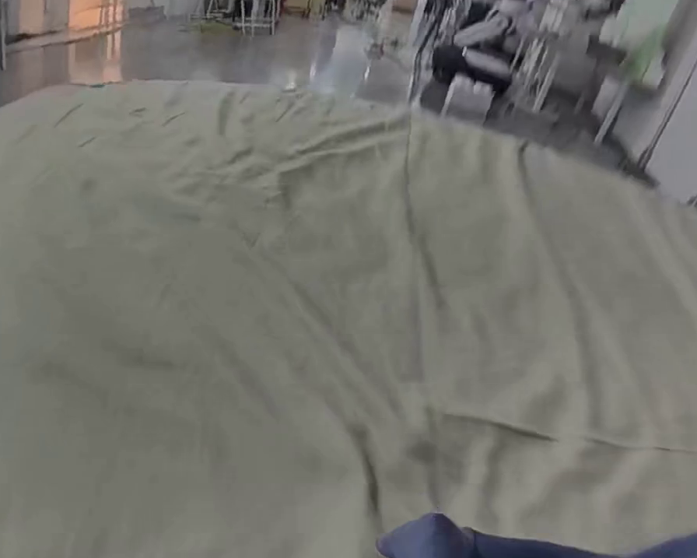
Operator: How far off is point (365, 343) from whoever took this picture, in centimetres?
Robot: 31.9 cm
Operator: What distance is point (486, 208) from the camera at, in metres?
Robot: 0.543 m
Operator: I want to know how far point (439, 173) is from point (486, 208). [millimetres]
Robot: 98 mm
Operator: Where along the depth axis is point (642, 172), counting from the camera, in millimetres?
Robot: 3005 mm
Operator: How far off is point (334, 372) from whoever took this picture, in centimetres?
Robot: 29.3 cm
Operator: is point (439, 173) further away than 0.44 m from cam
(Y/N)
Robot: Y
